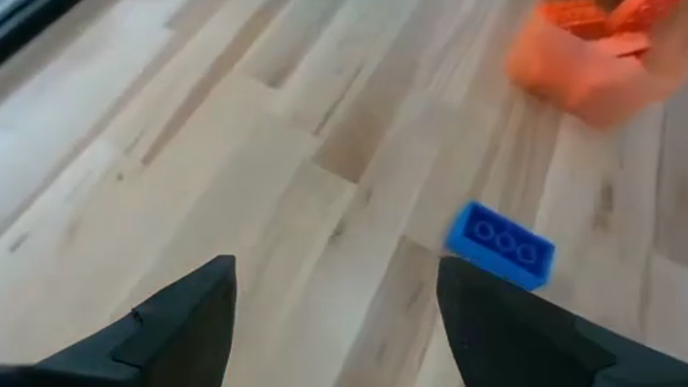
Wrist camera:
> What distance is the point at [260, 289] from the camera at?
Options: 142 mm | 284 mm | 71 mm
284 mm
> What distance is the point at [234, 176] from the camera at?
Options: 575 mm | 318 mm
318 mm
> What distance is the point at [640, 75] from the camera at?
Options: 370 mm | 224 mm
370 mm
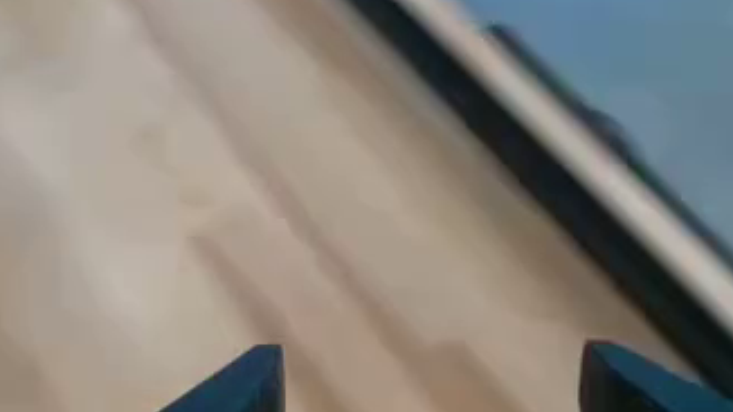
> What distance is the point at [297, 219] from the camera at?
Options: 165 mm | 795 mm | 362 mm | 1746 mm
362 mm
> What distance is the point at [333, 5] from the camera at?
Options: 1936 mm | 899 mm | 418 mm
418 mm
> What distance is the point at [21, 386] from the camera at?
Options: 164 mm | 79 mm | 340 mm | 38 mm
340 mm
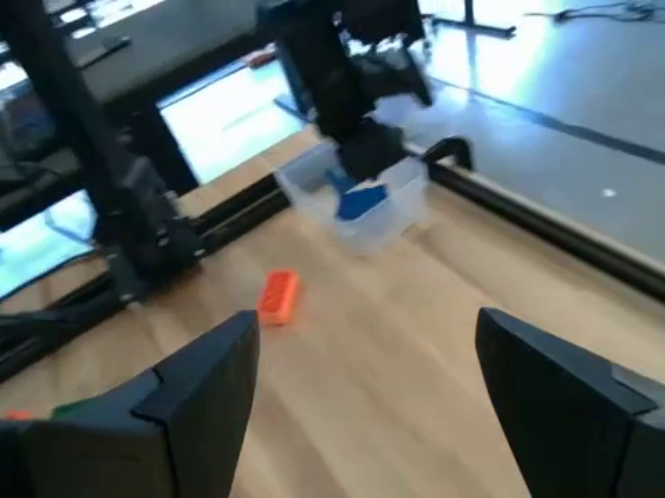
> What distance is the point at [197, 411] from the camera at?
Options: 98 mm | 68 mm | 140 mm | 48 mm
68 mm
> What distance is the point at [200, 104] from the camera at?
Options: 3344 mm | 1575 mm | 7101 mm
3344 mm
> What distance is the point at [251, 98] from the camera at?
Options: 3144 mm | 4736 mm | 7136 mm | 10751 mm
3144 mm
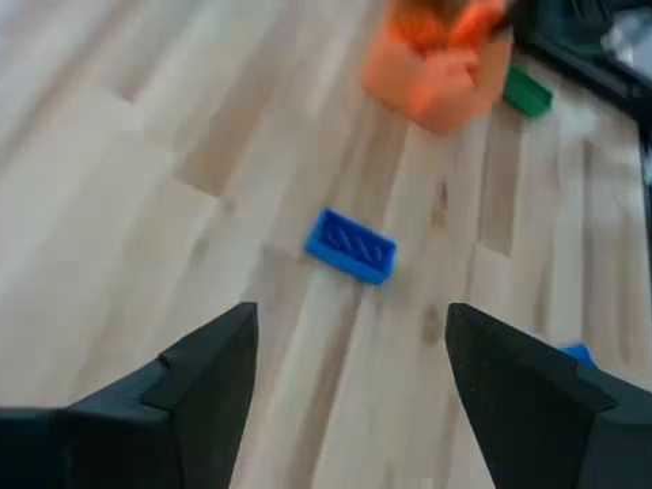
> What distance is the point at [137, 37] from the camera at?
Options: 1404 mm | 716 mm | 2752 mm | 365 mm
365 mm
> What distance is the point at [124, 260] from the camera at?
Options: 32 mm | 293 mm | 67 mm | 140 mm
293 mm
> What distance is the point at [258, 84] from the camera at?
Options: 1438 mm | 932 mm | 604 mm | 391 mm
391 mm
